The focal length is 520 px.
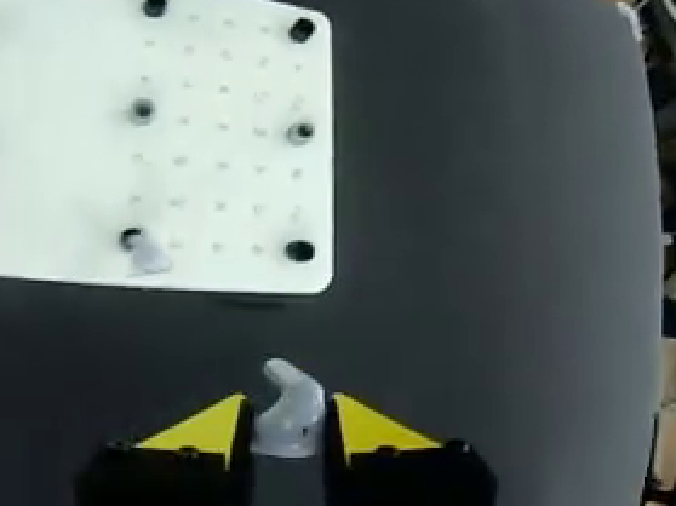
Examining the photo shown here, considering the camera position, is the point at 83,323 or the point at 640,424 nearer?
the point at 83,323

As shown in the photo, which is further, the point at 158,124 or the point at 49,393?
the point at 158,124

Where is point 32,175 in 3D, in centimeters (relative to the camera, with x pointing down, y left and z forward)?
(-3.3, 13.5, 19.7)

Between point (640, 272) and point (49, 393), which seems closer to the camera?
point (49, 393)

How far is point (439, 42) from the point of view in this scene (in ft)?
1.056

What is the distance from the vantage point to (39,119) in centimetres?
20.0

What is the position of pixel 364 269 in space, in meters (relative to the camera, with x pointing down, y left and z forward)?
(0.009, -0.014, 0.277)

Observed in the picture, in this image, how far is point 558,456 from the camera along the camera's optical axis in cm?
34.4

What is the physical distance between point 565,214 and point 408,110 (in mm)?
157

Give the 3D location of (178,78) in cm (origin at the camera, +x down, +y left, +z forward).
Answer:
(-8.5, 7.8, 23.2)

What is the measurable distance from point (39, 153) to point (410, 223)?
0.201 meters

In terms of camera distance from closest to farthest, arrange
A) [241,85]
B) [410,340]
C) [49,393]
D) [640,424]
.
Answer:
[49,393], [241,85], [410,340], [640,424]

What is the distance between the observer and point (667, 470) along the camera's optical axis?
73.39 inches

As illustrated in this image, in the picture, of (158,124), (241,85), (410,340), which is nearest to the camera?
(158,124)

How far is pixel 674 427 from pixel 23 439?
252.3 centimetres

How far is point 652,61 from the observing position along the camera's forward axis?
1442 millimetres

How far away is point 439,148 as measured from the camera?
31.0cm

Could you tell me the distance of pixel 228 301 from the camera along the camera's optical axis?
9.51 inches

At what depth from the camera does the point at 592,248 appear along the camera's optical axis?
378 mm

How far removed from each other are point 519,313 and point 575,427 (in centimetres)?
11.7

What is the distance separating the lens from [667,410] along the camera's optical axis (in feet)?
6.128

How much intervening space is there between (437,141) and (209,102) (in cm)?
14.4

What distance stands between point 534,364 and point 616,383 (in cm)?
12.0
